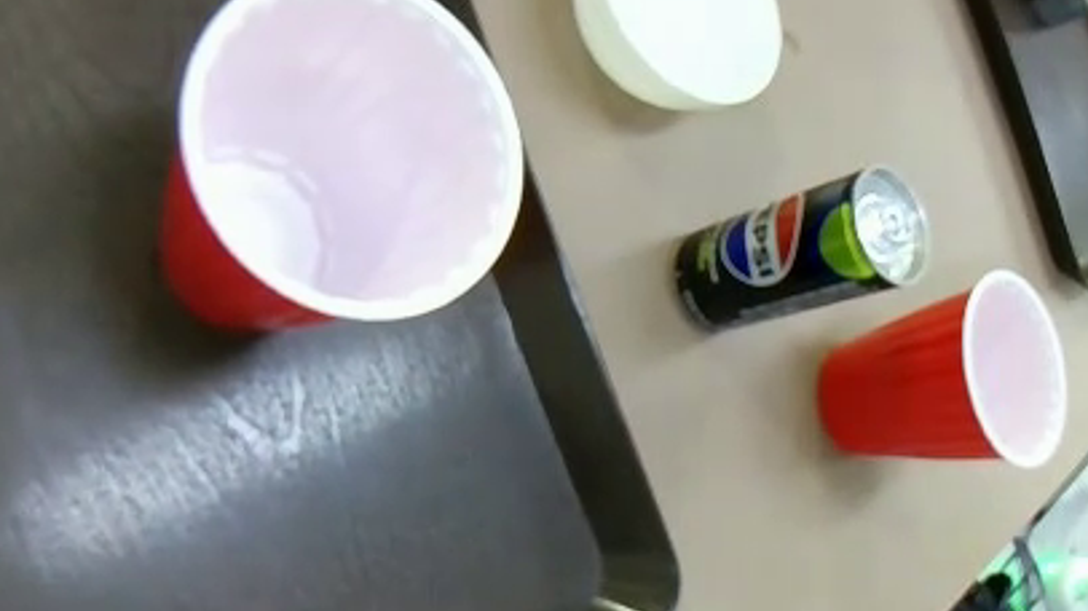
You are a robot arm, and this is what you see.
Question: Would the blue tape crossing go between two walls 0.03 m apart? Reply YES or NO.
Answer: I can't find the blue tape crossing in this picture.

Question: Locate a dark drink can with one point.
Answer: (x=799, y=242)

